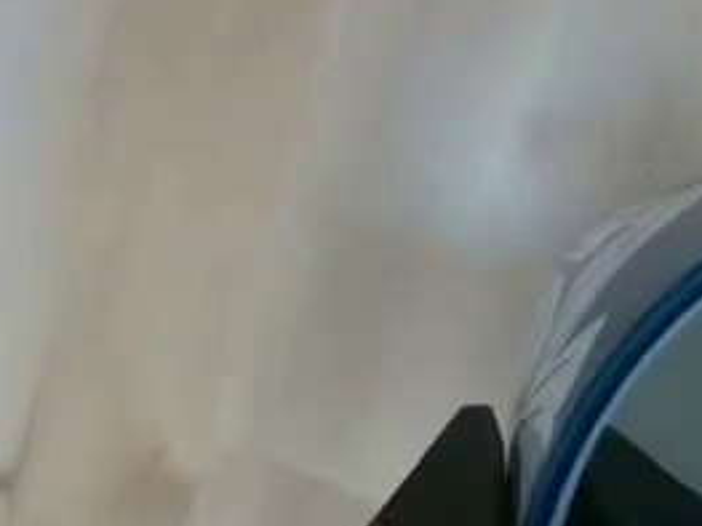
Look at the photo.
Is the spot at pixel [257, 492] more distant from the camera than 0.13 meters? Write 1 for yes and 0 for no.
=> 1
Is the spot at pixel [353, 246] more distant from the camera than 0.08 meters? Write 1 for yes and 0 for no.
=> 1
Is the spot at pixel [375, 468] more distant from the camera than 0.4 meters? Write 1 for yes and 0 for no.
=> 0
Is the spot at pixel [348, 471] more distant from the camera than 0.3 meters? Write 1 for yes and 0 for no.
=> 0
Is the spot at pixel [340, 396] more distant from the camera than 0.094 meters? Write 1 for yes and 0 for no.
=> 1
